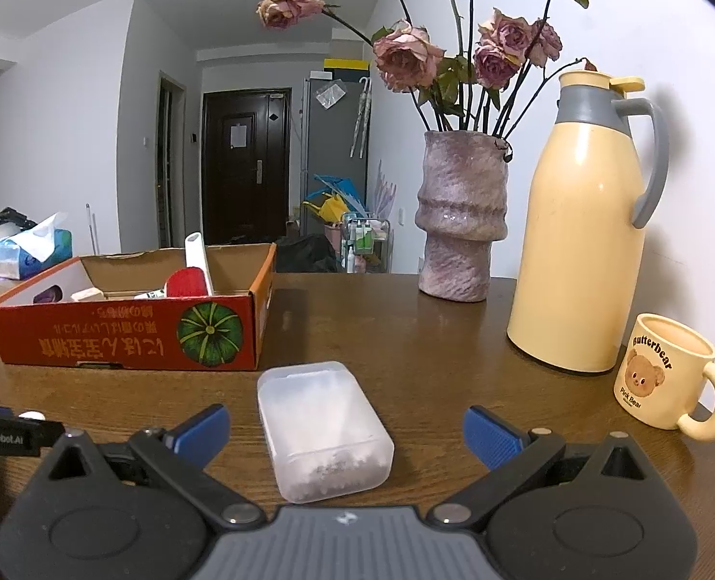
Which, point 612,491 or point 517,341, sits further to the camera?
point 517,341

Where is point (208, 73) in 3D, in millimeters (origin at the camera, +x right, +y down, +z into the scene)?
(-1920, -2937, 3836)

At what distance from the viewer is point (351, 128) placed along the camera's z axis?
9.286 feet

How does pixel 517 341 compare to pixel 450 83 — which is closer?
pixel 517 341

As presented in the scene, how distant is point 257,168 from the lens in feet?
14.525

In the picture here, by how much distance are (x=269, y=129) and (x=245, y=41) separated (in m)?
1.292

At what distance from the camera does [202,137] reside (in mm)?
4140

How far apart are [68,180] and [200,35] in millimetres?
2401

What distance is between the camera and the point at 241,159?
435.1 centimetres

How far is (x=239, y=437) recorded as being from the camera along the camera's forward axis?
0.217 metres

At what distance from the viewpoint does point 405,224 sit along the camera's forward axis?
1.802 metres

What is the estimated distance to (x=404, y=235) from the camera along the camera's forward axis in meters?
1.820

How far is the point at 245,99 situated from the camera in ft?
13.412

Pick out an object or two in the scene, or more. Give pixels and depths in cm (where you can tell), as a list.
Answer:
- jug (583, 245): 28.7 cm
- plastic case (320, 431): 17.6 cm
- mug (660, 370)
- vase (460, 216): 45.8 cm

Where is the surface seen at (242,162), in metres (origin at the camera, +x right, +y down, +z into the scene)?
(-1.496, -1.710, 4.359)

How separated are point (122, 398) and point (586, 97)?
0.509 metres

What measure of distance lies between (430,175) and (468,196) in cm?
6.5

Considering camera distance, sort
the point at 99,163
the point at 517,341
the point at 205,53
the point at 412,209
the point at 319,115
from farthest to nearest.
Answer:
the point at 205,53, the point at 319,115, the point at 99,163, the point at 412,209, the point at 517,341
